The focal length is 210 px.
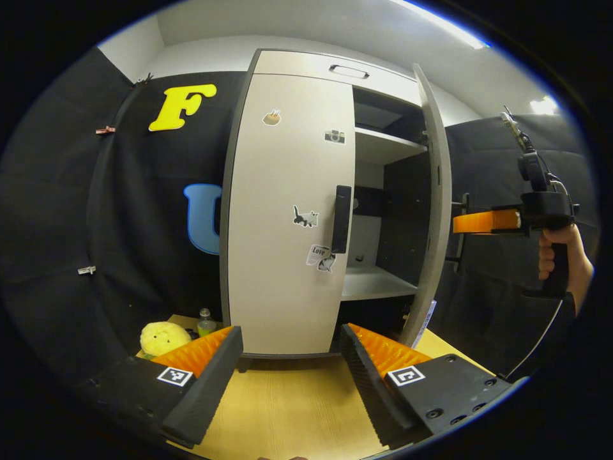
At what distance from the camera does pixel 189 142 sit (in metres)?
0.636

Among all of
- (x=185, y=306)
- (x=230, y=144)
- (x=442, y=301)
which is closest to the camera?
(x=230, y=144)

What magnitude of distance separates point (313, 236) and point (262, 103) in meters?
0.347

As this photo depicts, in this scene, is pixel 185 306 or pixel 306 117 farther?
pixel 185 306

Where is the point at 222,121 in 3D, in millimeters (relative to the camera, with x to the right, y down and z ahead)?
(-327, -503, 664)

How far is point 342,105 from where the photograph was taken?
384 millimetres

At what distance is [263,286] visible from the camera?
0.407 metres

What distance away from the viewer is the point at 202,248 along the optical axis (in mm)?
705

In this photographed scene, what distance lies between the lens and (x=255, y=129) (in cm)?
35.9

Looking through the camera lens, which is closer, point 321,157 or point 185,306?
point 321,157

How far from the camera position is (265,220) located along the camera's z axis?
387 mm

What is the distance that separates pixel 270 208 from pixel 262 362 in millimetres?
592

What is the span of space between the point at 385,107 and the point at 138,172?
927mm

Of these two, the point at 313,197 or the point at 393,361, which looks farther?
the point at 313,197

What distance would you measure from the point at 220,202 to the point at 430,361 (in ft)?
2.488

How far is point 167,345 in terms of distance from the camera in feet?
1.346

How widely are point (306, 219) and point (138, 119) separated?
90.0cm

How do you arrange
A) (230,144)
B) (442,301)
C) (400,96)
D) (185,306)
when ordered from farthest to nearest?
(185,306) → (442,301) → (400,96) → (230,144)

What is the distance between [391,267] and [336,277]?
1.053 feet

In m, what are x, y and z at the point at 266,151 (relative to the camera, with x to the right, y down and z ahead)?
(-0.076, -0.177, 0.369)

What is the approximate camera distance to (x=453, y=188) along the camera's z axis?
599mm

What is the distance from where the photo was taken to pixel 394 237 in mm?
646

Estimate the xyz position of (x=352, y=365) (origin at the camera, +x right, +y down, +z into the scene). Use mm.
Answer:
(33, 100, 104)
